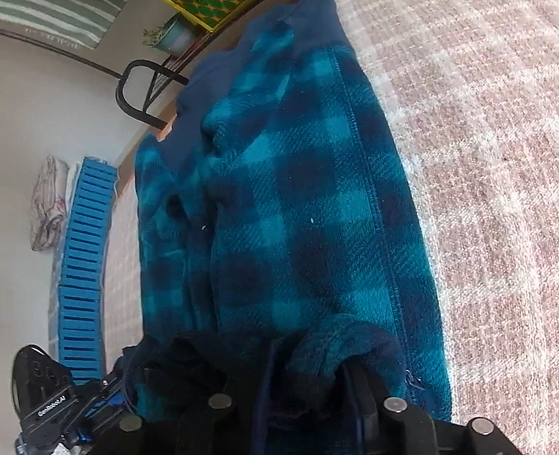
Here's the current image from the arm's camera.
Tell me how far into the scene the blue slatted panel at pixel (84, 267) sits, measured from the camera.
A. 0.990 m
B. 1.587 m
B
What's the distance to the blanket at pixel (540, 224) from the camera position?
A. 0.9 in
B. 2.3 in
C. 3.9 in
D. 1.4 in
C
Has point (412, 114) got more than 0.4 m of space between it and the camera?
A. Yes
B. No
B
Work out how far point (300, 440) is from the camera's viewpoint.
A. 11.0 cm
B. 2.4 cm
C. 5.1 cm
A
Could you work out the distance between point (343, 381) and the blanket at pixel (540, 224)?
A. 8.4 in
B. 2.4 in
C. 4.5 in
C
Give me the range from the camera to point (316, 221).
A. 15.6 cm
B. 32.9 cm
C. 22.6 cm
A
